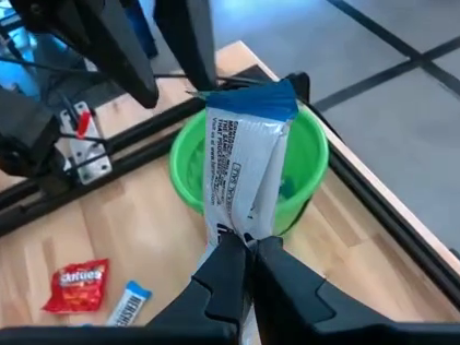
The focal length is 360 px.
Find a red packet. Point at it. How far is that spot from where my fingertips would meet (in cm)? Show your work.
Where the fingertips would meet: pixel (255, 254), depth ≈ 10.9 cm
Red packet: pixel (78, 280), depth ≈ 47.0 cm
Ahead = object depth - fingertip depth = 47.0 - 10.9 = 36.1 cm
Right of the fingertips ≈ -20.1 cm
Down from the fingertips ≈ 9.5 cm
Total distance = √(ahead² + right² + down²) = √(36.1² + (-20.1)² + 9.5²) = 42.4 cm
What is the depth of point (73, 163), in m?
0.570
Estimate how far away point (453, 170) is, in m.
1.397
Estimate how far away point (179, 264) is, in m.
0.466
